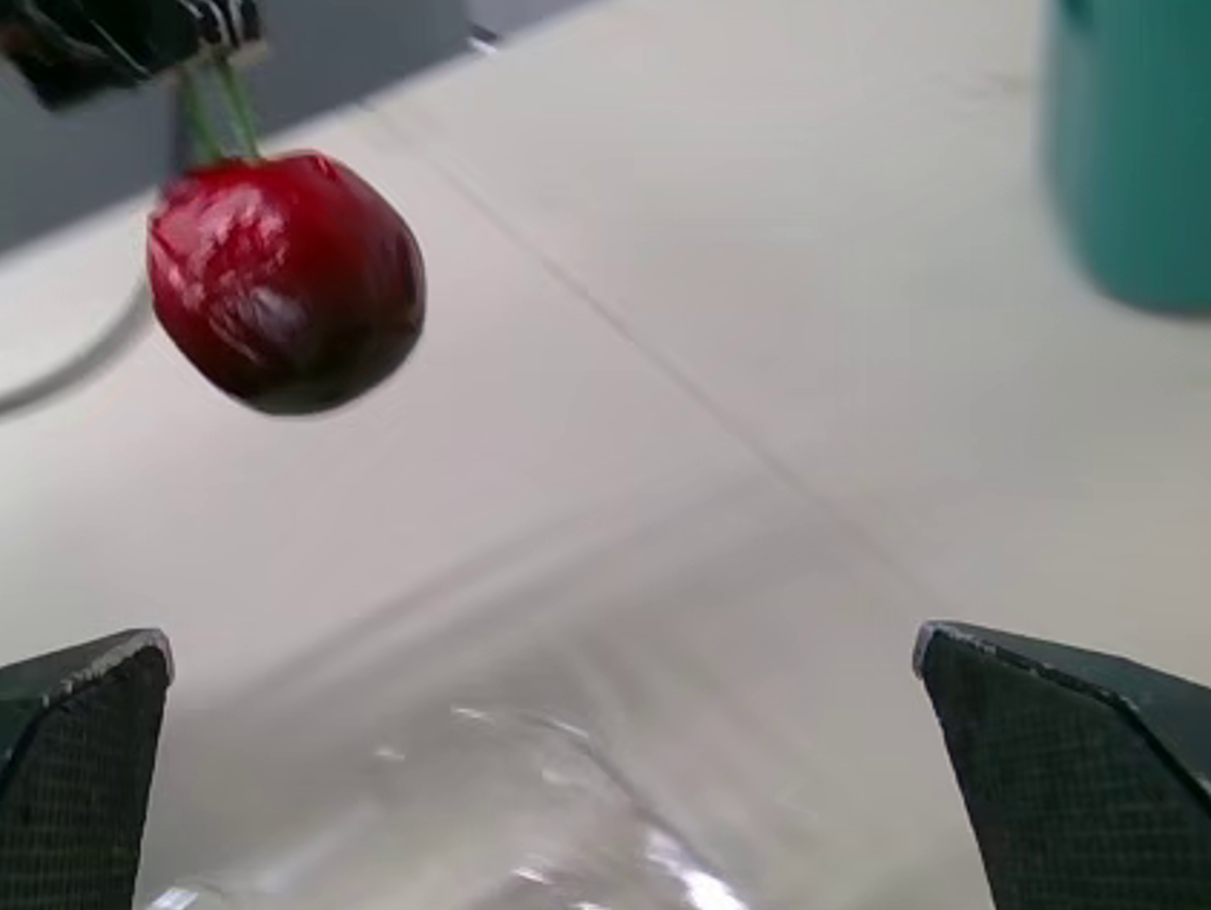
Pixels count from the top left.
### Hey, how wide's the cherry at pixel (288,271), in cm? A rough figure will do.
Around 4 centimetres, I'd say.

